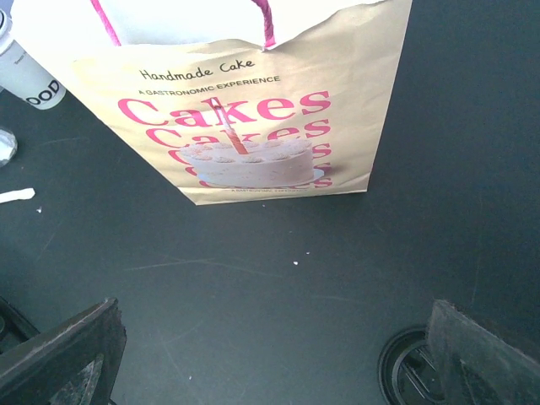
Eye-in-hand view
From where the picture was taken, pixel (256, 317) is about 35.4 cm away.
Relative to the camera, pixel (52, 94) sits at a depth of 51.9 cm.
The distance separating pixel (109, 230) and pixel (339, 230) is roughly 29.2 cm.
The estimated depth of pixel (259, 310) from the camera is 35.6 cm.
Pixel (339, 230) is at a depth of 37.3 cm.
From where the picture was taken, pixel (216, 366) is about 34.3 cm away.
As for pixel (307, 330) and pixel (109, 230), the farther away is pixel (109, 230).
The straight-line distance between pixel (259, 310) and pixel (52, 94) is 47.0 cm.
